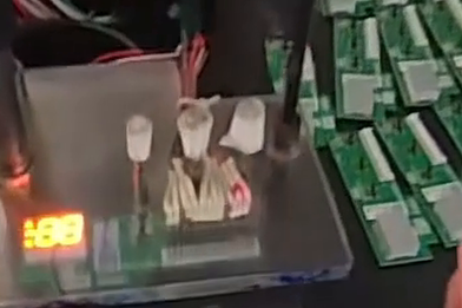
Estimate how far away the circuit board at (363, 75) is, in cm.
55.7
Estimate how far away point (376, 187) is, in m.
0.479
